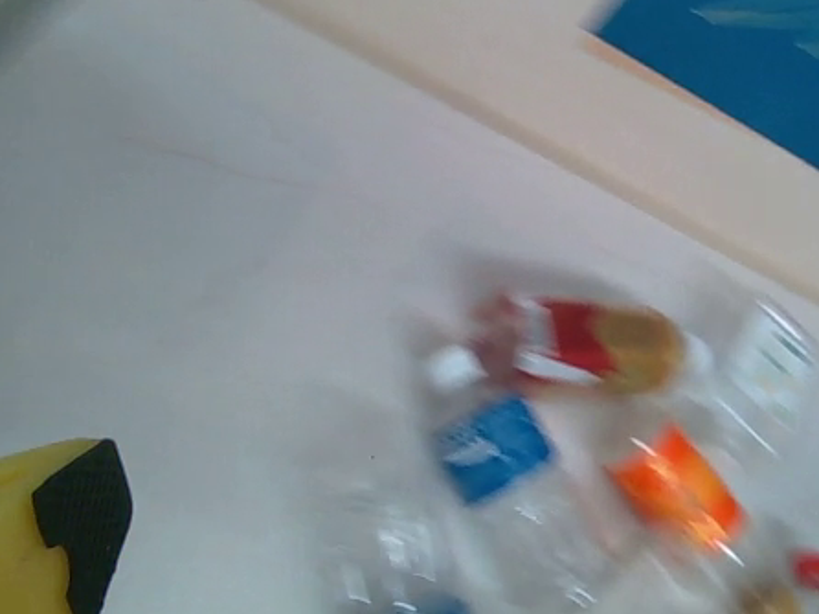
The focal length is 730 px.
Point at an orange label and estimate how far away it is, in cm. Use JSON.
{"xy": [667, 480], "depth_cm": 45.7}
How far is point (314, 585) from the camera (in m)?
0.38
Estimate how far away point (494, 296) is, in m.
0.49
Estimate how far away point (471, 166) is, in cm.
60.6
